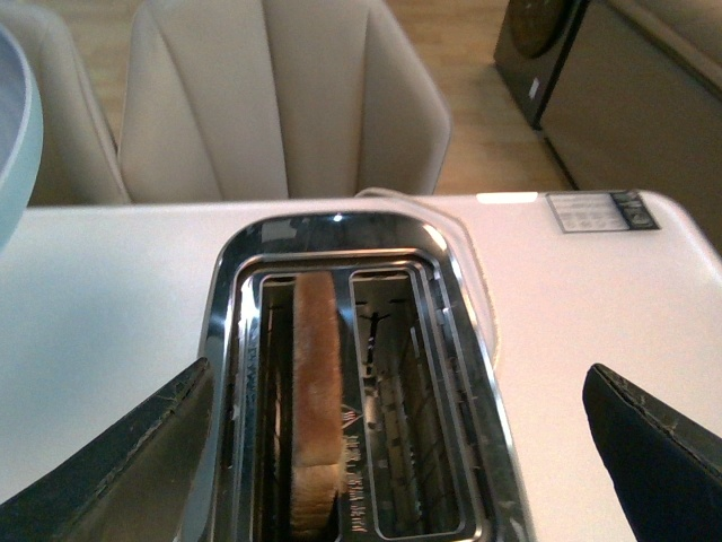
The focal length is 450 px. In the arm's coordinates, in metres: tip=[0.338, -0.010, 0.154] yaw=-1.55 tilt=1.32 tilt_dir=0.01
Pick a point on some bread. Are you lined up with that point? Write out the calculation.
Bread: at (317, 454)
Spot straight below the gripper: (372, 535)
Error right in the picture ≈ -0.023 m
Error up in the picture ≈ 0.020 m
Picture right, in the arm's axes = (cos(yaw), sin(yaw)) = (cos(-1.55), sin(-1.55)) = (0.021, -1.000)
Picture up, in the arm's axes = (-sin(yaw), cos(yaw)) = (1.000, 0.021)
Move = error right * picture right + error up * picture up = -0.023 * (0.021, -1.000) + 0.020 * (1.000, 0.021) = (0.020, 0.023) m
Goal = tip + move = (0.338, -0.010) + (0.020, 0.023) = (0.358, 0.013) m
Length of the move = sqrt(0.020^2 + 0.023^2) = 0.030 m
Lined up (within 0.02 m)? 0.030 >= 0.02, so no
